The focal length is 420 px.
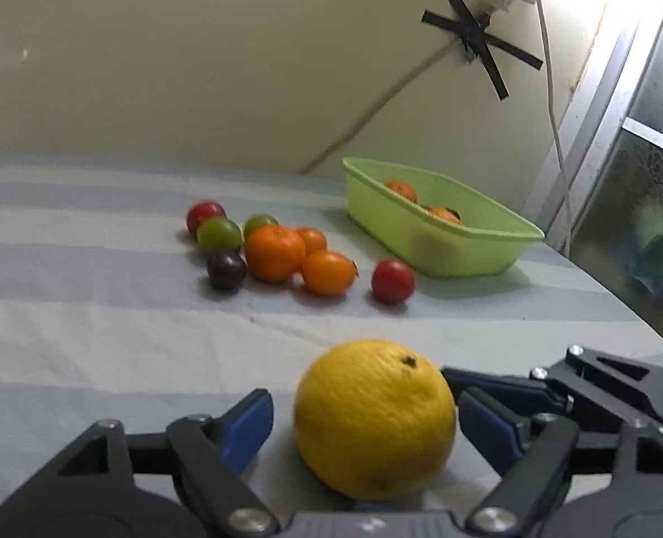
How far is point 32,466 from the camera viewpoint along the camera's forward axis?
116 millimetres

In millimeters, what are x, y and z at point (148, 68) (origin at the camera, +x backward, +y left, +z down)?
(-408, 214, -232)

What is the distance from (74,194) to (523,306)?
41.8 centimetres

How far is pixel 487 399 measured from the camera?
12.5 cm

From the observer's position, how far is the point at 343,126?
21.06 inches

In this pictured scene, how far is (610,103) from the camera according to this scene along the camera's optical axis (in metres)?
0.587

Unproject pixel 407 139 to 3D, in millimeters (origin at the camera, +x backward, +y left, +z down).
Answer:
(-578, -107, -189)

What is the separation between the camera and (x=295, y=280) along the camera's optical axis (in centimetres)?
28.5

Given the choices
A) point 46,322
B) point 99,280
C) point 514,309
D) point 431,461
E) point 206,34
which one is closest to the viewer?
point 431,461

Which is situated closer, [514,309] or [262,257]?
[262,257]

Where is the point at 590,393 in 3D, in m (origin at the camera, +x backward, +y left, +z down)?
(-0.138, -0.103, 0.049)

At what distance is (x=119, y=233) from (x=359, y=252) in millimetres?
197

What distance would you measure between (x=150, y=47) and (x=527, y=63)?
0.547 metres

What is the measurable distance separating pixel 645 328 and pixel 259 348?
1.547 ft

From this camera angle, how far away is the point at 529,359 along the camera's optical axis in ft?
0.901

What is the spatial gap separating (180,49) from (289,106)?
15.6 centimetres

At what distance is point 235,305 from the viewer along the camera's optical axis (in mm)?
243

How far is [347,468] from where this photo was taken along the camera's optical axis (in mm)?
131

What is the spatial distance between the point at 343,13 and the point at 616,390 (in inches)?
19.38

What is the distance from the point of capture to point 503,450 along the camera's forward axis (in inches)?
4.11

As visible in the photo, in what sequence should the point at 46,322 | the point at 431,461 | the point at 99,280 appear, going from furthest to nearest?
the point at 99,280 → the point at 46,322 → the point at 431,461

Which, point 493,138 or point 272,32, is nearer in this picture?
point 272,32

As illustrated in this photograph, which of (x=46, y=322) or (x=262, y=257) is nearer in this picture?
(x=46, y=322)
